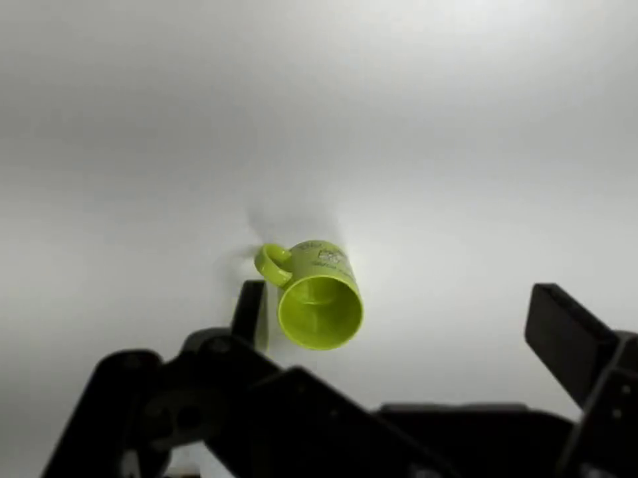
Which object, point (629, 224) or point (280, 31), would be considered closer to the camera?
point (280, 31)

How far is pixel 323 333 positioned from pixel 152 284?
0.677ft

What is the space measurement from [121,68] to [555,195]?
47.4 cm

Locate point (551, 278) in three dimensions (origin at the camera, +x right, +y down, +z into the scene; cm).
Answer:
(27.7, 4.7, 58.9)

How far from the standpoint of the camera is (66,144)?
489 millimetres

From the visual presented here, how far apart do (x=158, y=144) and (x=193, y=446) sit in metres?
0.406

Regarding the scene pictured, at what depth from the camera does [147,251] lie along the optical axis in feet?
1.772

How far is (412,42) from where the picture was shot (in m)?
0.475

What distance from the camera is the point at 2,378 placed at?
23.31 inches

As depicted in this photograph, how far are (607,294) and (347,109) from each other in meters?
0.394

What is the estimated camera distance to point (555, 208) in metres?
0.554

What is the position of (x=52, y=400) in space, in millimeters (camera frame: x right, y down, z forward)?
(-337, 205, 610)

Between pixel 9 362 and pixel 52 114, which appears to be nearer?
pixel 52 114

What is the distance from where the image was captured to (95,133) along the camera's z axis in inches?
19.16

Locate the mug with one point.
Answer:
[317, 291]

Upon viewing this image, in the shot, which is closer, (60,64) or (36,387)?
(60,64)

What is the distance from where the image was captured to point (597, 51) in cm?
49.1

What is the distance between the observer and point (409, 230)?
553mm
